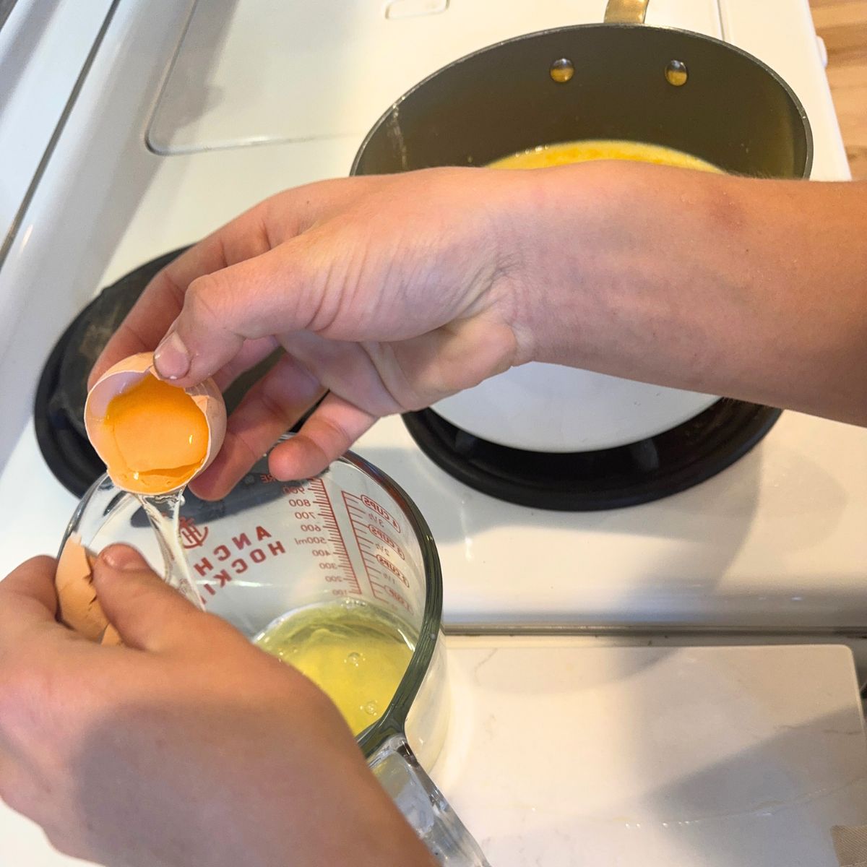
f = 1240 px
What's the actual width across the cracked eggshell at [133, 378]?
A: 1.1 in
B: 1.7 in
Answer: B
Depth estimate for the cracked eggshell at [133, 378], please.
A: 53.9 in
B: 15.1 in
C: 28.5 in
Answer: B
